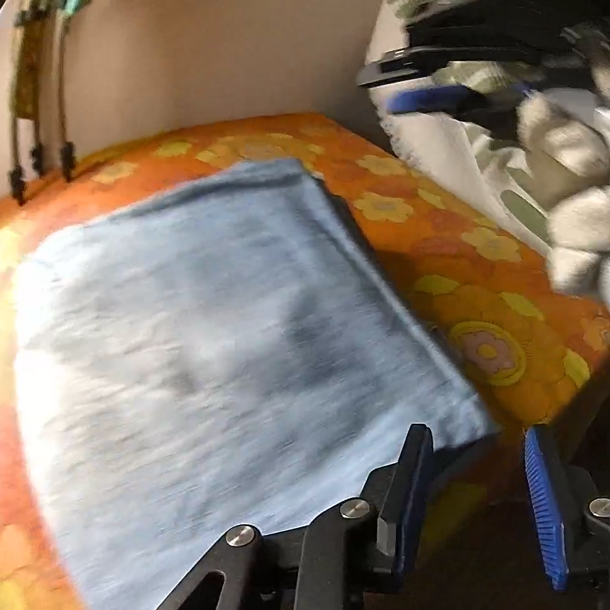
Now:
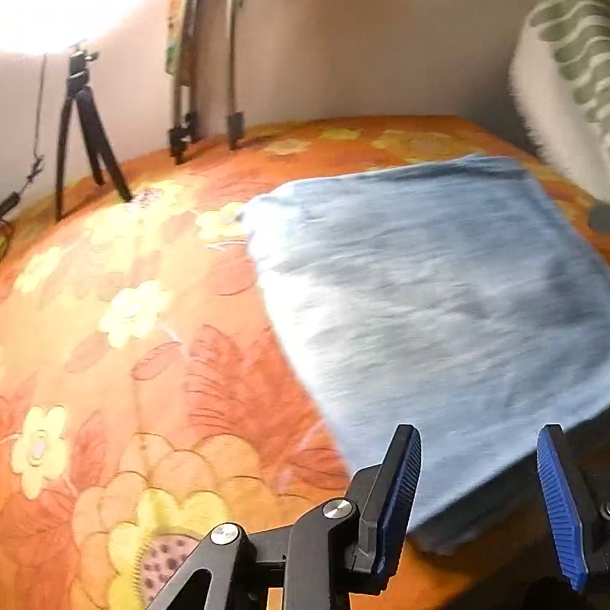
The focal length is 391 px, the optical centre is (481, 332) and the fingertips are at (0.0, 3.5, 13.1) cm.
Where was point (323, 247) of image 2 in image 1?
[55, 317]
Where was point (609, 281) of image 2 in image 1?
[386, 312]
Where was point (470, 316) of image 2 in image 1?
[179, 391]
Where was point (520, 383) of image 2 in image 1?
[222, 484]
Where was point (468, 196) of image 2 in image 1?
[216, 222]
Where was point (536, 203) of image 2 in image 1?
[306, 215]
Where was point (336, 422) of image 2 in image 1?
[51, 530]
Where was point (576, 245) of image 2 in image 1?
[341, 266]
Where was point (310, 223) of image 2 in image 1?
[52, 287]
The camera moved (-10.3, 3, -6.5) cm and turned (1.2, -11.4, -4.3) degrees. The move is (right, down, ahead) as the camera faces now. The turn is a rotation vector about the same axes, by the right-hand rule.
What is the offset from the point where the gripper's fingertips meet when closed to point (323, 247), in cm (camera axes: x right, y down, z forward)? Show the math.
Same point in image 1: (55, 317)
Lens distortion: too large to triangulate
Estimated depth ≈ 21.5 cm
Right of the camera ≈ -9.3 cm
Down from the camera ≈ -5.0 cm
From the fingertips = (right, down, depth) − fingertips = (-9.3, -5.0, 21.5) − (0.0, 3.5, 13.1) = (-9.3, -8.5, 8.4) cm
Would the fingertips close on that exact spot? no
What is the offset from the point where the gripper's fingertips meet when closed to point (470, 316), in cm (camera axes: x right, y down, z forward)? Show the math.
Same point in image 1: (179, 391)
Lens distortion: too large to triangulate
Estimated depth ≈ 22.8 cm
Right of the camera = (x − centre x) × depth ÷ focal length = (470 − 481) × 22.8 ÷ 391 = -0.6 cm
Down from the camera = (y − centre y) × depth ÷ focal length = (316 − 332) × 22.8 ÷ 391 = -0.9 cm
From the fingertips = (right, down, depth) − fingertips = (-0.6, -0.9, 22.8) − (0.0, 3.5, 13.1) = (-0.6, -4.4, 9.7) cm
Would the fingertips close on that exact spot? no
